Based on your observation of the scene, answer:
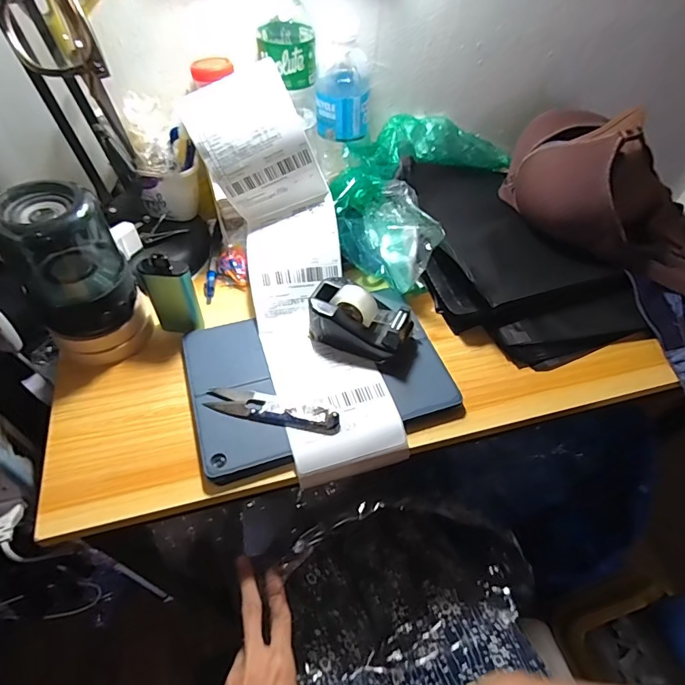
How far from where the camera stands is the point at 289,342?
0.44m

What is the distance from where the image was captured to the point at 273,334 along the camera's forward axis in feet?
1.46

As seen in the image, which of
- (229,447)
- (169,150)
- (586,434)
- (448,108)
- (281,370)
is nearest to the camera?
(229,447)

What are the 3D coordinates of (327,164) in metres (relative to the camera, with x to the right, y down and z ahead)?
(-0.019, -0.222, 0.551)

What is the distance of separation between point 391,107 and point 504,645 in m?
0.61

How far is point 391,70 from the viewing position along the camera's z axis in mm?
519

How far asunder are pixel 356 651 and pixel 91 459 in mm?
317

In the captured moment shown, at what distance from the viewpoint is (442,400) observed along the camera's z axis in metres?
0.41

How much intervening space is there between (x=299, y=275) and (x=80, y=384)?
0.777 ft

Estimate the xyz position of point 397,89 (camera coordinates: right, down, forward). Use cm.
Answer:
(6.7, -30.9, 54.1)

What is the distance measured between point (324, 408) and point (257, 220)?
235 millimetres

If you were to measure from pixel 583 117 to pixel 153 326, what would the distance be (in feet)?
1.83

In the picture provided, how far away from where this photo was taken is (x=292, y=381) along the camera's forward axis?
1.372 feet

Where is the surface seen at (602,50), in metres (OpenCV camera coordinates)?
(0.338, -0.379, 0.573)

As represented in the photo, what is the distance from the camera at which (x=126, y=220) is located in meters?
0.48

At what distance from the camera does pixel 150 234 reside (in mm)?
497

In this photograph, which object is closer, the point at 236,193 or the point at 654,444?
the point at 236,193

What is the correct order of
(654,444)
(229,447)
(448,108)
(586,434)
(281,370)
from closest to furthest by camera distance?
(229,447), (281,370), (448,108), (654,444), (586,434)

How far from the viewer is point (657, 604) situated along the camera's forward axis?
58.9 cm

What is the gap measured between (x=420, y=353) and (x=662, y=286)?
302 mm

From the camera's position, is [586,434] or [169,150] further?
[586,434]

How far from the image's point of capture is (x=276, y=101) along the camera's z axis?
16.56 inches
